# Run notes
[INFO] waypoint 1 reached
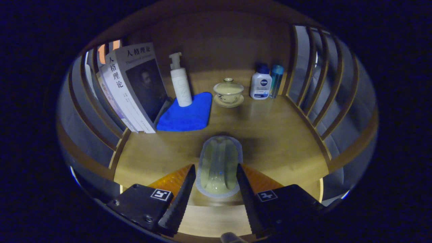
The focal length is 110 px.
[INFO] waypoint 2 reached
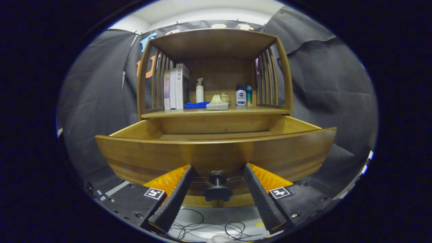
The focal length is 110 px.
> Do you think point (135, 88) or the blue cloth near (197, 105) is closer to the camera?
the blue cloth near (197, 105)
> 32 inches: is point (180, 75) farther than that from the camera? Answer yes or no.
no
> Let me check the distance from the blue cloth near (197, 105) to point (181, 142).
around 16.0 inches
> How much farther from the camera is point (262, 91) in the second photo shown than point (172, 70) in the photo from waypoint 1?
12.1 inches
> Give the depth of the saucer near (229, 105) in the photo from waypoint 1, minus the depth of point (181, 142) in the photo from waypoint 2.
6.3 inches
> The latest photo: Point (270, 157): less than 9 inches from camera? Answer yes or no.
yes
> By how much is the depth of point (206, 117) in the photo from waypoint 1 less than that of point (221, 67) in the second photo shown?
13.2 inches
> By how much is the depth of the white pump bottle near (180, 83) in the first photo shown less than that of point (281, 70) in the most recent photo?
22.2 inches
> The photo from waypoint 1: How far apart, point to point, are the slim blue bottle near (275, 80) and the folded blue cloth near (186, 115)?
around 11.6 inches
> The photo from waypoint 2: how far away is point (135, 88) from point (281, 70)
around 59.3 inches
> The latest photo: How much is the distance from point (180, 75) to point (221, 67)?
around 11.0 inches
